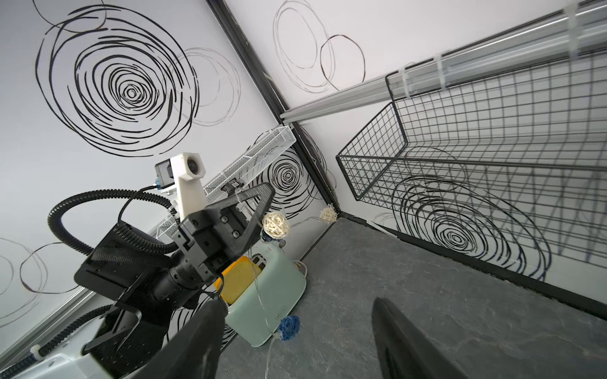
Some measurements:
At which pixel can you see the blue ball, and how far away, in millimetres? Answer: (288, 326), 576 millimeters
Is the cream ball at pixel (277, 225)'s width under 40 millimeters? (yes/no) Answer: Yes
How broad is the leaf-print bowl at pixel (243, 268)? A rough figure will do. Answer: No leaf-print bowl in view
